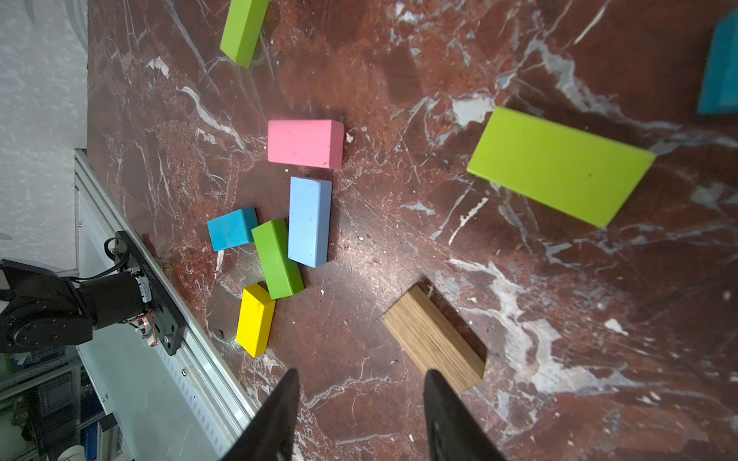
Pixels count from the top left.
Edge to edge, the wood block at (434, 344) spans 3.1 cm.
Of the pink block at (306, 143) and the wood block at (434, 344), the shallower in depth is the wood block.
